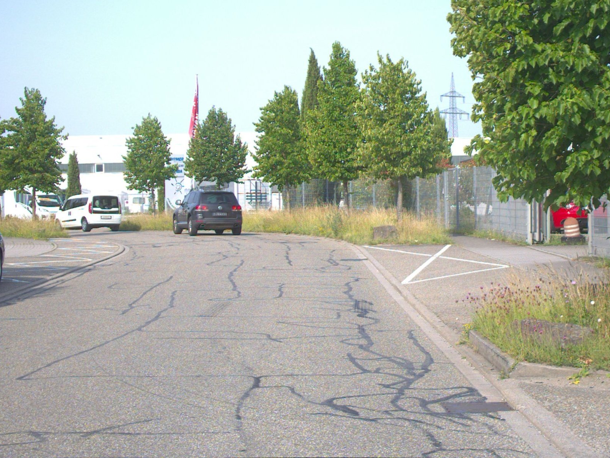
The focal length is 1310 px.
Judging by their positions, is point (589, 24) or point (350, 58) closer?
point (589, 24)

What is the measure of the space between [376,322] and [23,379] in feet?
19.4

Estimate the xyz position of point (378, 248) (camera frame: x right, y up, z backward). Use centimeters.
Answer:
(194, -52, -3476)

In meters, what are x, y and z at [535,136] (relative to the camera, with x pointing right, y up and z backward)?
(2.01, 0.80, -11.39)

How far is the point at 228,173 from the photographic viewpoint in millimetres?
59904

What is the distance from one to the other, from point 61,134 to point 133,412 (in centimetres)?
4328

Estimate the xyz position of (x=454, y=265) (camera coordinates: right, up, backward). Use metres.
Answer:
(2.99, -0.73, -26.15)

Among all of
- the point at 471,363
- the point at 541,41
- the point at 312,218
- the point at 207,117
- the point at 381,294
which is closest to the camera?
the point at 541,41

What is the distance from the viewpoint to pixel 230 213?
154 ft

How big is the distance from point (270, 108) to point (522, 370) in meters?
43.6

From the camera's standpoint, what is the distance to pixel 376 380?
11373 millimetres

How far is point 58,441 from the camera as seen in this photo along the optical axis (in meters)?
8.59

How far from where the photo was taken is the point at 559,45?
11523mm

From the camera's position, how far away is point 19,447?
8.42 metres

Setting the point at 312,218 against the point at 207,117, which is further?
the point at 207,117

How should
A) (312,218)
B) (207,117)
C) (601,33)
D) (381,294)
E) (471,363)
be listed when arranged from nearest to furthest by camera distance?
(601,33) → (471,363) → (381,294) → (312,218) → (207,117)

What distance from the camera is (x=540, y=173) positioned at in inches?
450

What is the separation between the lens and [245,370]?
12.0 m

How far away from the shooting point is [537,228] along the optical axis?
32.7m

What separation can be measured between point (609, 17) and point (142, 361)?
5.40 m

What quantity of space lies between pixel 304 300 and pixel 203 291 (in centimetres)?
233

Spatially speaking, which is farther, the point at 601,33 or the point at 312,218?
the point at 312,218

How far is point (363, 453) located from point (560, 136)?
4.16 m
